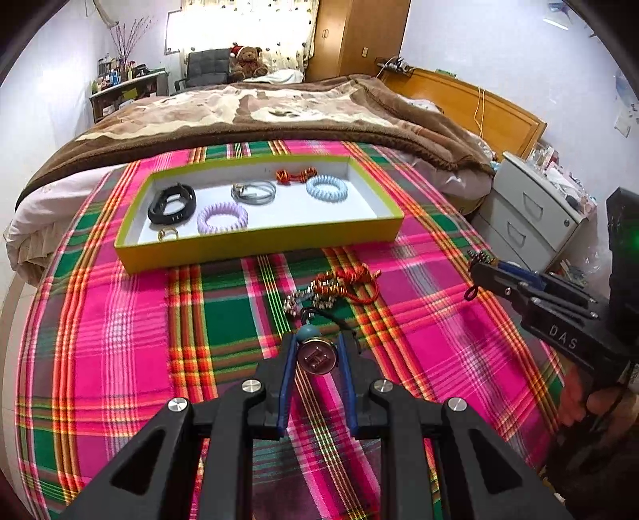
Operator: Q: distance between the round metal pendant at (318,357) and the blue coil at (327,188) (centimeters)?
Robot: 24.9 cm
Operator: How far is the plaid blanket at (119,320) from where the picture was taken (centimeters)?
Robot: 15.1 cm
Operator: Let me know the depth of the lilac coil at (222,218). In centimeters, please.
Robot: 24.2 cm
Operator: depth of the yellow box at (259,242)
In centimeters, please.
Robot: 20.4 cm
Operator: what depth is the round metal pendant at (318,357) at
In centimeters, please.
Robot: 11.2 cm
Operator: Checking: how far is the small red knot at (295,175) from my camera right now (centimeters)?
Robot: 31.6 cm
